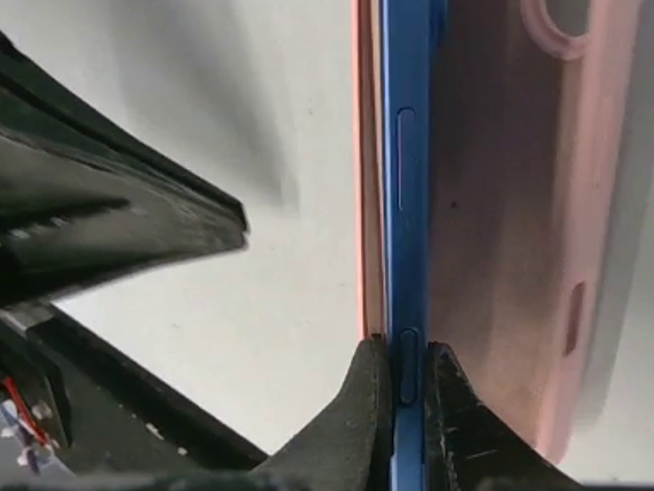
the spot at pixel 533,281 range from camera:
17cm
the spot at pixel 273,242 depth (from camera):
24cm
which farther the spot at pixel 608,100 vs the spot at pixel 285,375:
the spot at pixel 285,375
